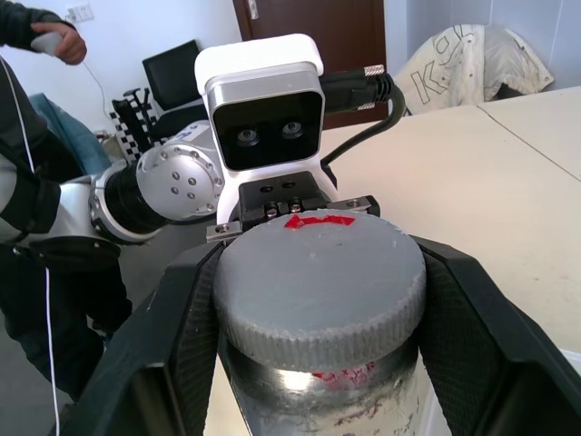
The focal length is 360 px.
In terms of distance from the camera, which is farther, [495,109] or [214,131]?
[495,109]

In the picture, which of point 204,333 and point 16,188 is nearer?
point 204,333

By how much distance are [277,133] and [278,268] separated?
0.251 feet

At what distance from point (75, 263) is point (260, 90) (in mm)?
256

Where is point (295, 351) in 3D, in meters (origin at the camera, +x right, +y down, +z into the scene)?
(0.002, 0.025, 0.067)

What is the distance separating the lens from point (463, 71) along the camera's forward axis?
1.128 meters

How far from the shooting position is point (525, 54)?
3.285 ft

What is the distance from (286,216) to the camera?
10.5cm

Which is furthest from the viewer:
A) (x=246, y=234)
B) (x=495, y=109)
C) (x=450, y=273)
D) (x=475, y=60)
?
(x=475, y=60)

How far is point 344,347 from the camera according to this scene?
0.219ft

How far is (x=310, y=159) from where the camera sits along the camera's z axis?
0.166m

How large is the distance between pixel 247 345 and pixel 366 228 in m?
0.043

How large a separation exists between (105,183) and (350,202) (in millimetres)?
204

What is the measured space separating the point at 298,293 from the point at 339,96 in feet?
0.327

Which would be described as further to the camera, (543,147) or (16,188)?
(543,147)

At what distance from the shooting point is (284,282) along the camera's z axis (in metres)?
0.078

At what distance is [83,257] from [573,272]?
41.2cm

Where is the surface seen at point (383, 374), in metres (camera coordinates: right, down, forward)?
(0.021, 0.033, 0.075)

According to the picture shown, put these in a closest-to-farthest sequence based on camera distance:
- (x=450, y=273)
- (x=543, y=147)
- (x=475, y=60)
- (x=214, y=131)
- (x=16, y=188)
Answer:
(x=450, y=273) → (x=214, y=131) → (x=16, y=188) → (x=543, y=147) → (x=475, y=60)

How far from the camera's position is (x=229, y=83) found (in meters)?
0.127

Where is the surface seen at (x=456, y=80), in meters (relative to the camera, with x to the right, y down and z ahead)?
(0.563, -0.445, 1.160)

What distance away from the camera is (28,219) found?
27.0 cm

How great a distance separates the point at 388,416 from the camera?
3.16 inches
